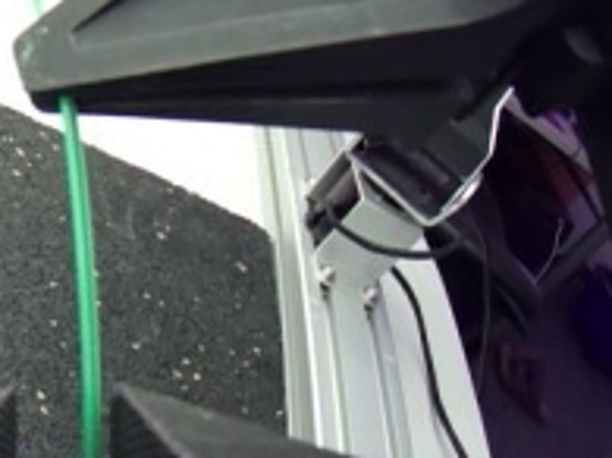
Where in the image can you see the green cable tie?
(86, 296)

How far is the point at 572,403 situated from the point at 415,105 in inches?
98.23

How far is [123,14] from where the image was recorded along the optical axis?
10.5cm

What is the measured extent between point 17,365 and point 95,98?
24.7 cm

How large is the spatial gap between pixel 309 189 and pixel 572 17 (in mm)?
435

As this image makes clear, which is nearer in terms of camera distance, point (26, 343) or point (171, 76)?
point (171, 76)

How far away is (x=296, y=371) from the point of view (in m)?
0.431

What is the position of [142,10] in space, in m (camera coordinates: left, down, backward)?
(0.024, -0.034, -0.106)

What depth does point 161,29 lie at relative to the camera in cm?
10.6

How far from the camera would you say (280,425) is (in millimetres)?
404

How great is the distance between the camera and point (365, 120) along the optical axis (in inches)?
5.19

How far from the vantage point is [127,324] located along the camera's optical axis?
14.92 inches

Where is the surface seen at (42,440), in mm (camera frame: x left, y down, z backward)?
(114, 98, -296)

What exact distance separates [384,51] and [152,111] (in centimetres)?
3.9

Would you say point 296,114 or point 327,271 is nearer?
point 296,114

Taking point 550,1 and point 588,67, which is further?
point 588,67

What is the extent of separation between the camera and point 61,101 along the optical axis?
0.104 m

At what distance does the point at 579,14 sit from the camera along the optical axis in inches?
4.55
